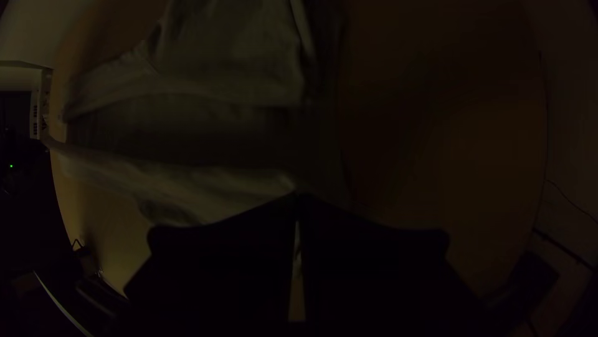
How far from the camera would you say the point at (324,58) is? In inches, please. Digits only.
7

Guess how far the t-shirt @ (205,184) is from the lens. In inches, please. Digits only.
7

Give the depth of the point at (339,35) relative to the camera. In inches, please. Digits only.
7

Is the point at (283,145) out past 3 inches from the camera? Return a boolean.
True

From the camera, how far is the point at (253,123)? In inches, please. Digits only.
7

